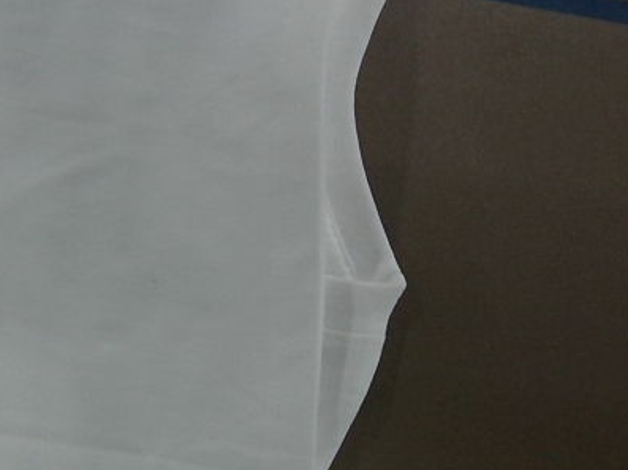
**Is the gap between the camera and the point at (290, 62) smaller than 10 cm?**
No.

**what is distance of the point at (293, 380) to the camera**
About 28.2 cm.

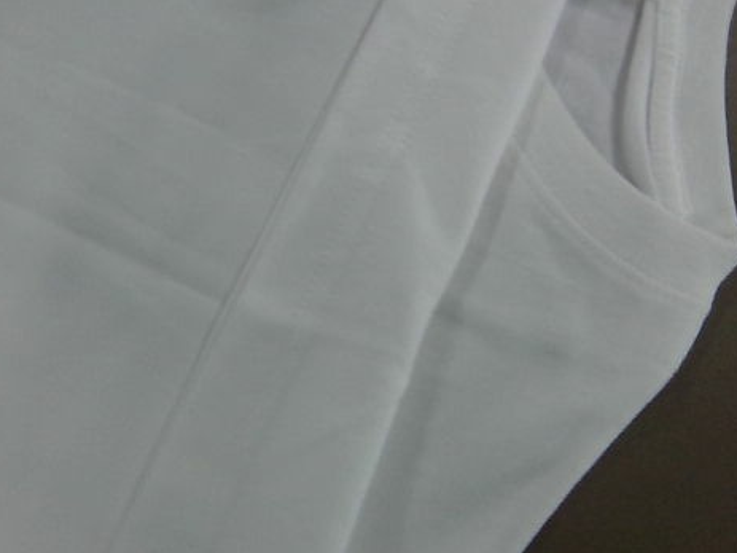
**Is the gap between the camera and the point at (524, 249) smaller than 9 cm?**
No.

**what is distance of the point at (428, 244) to the camera**
About 21.2 cm.

